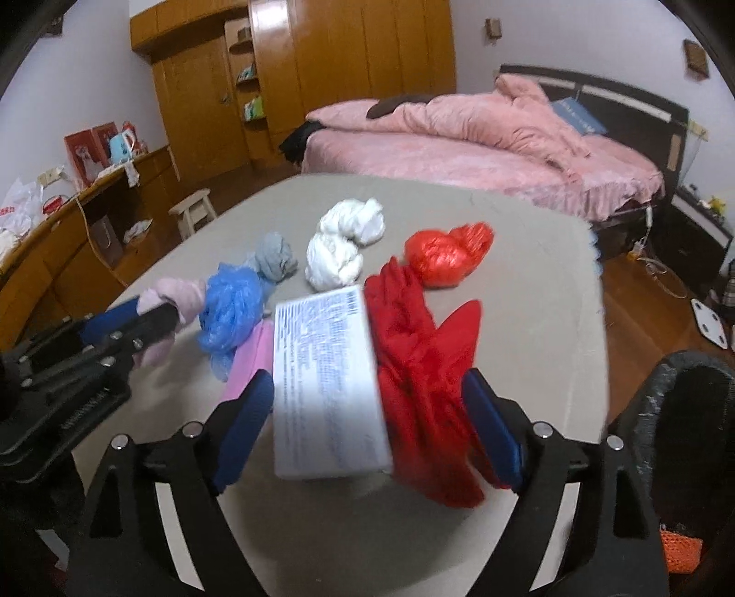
1. Locate a white box with one point.
(326, 381)
2. How far is the surface at (219, 463) located from the surface at (330, 122) (centimetres)?
They're about 171.6 cm apart.
